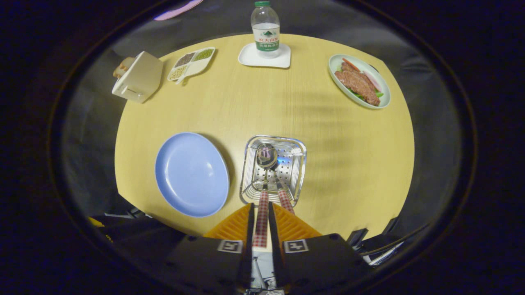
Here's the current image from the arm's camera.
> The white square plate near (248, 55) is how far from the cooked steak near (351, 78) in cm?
27.5 cm
